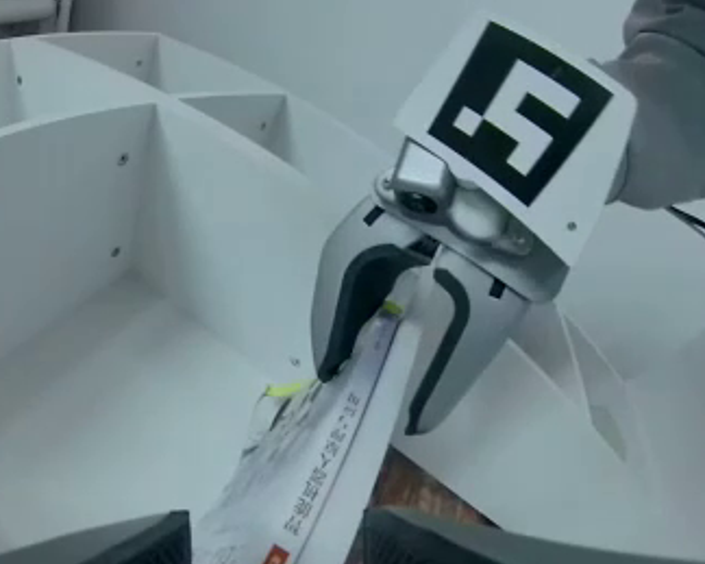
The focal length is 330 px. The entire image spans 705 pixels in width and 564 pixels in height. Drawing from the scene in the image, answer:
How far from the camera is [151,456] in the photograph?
0.260 meters

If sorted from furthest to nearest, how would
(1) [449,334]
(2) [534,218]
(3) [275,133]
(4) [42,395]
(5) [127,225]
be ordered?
(3) [275,133] > (5) [127,225] > (4) [42,395] > (1) [449,334] > (2) [534,218]

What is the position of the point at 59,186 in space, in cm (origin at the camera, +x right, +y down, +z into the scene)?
(-24.5, -9.9, 21.8)

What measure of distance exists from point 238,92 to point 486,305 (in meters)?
0.428

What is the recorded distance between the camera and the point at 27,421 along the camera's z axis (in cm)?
20.3

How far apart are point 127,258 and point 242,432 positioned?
27.3 centimetres

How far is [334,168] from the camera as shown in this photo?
0.564 m

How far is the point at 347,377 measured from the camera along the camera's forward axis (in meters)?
0.175

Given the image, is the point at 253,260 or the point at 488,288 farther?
the point at 253,260

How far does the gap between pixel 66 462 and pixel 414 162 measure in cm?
37.2

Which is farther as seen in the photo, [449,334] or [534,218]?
[449,334]

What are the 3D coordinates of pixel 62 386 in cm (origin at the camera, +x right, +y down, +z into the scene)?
(-30.6, 9.9, 24.9)

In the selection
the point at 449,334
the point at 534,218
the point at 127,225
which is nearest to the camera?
the point at 534,218

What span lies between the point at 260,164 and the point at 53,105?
1.078 ft

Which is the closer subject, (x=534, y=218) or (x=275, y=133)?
(x=534, y=218)

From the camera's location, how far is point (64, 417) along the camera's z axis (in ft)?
0.757

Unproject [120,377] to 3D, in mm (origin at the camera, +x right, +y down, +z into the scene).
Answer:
(-258, 100, 296)

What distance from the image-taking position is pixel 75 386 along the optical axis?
0.847 ft

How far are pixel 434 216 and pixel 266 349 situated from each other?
303 millimetres

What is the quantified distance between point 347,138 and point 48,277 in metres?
0.469

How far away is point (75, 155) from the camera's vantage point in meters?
0.220

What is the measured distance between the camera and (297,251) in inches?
12.53

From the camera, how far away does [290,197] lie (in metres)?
0.293
